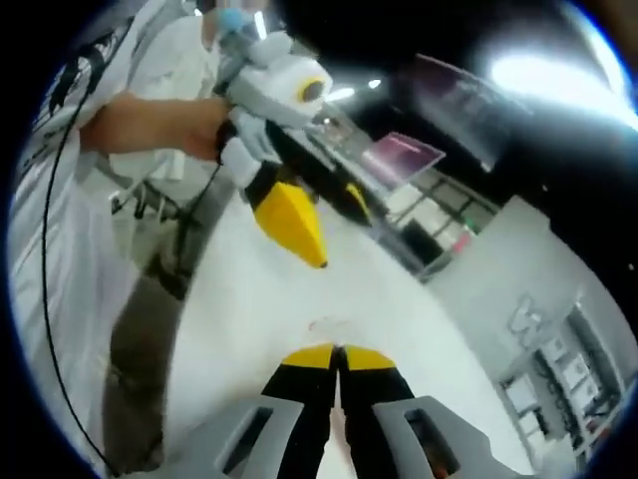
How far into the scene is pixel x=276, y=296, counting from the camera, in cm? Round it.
Estimated at 17 cm.
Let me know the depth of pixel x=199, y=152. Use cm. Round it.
16 cm from the camera.
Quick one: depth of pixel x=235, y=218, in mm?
I'd estimate 201 mm.
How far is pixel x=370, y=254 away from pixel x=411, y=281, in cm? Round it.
31 cm
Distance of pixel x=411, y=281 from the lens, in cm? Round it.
I'd estimate 75 cm.
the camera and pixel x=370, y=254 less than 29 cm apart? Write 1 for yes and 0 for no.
0
